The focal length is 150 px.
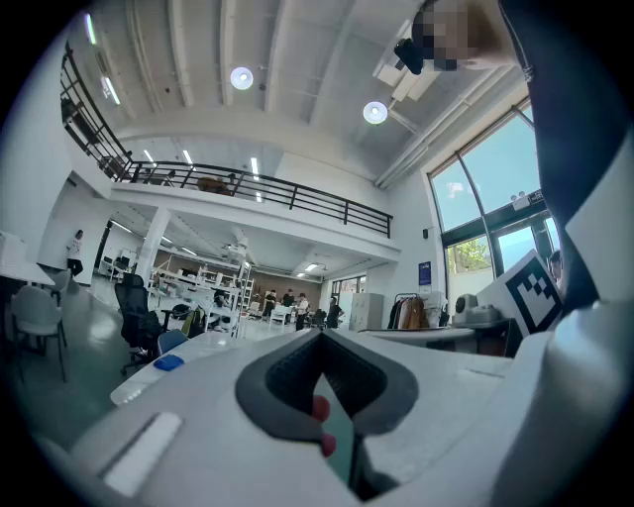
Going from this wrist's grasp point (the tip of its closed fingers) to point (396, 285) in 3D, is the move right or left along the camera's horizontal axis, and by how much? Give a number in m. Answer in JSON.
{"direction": "right", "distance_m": 1.690}

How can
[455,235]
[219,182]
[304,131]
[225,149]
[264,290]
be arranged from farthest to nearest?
[264,290] > [225,149] > [304,131] > [219,182] > [455,235]

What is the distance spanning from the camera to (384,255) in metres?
3.096

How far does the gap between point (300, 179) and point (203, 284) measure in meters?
2.943

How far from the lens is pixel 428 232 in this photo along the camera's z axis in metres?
2.441

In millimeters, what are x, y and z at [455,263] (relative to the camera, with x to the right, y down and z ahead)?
(2331, 158, 2034)

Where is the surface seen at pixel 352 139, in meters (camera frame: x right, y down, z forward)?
(0.929, -3.234, 3.513)

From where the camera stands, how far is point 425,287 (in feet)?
7.503

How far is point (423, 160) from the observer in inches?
100.64

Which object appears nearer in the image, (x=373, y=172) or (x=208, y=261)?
(x=208, y=261)

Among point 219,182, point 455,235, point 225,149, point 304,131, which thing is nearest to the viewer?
point 455,235

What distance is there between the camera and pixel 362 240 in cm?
301.4

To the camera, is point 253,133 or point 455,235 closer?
point 455,235

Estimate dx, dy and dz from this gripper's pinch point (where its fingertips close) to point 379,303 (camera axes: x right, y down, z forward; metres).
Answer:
(1.439, 1.108, 3.199)

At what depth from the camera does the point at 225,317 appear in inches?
89.19

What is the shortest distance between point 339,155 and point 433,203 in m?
2.664

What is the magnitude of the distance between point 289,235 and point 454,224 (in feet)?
10.022

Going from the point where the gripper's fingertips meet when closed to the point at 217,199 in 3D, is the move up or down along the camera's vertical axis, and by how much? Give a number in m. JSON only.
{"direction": "up", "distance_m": 1.058}

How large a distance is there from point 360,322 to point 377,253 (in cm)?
171.2

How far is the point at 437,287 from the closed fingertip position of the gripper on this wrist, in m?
2.782

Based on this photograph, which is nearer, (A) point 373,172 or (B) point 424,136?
(B) point 424,136

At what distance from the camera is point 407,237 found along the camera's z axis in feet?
9.735

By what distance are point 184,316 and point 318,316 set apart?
4.911 metres

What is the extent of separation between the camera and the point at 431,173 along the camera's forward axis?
2.635 m

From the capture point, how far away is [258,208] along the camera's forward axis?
2.505 meters

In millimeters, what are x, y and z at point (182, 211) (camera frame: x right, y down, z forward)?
(-2556, -816, 2178)

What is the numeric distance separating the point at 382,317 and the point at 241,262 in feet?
10.622
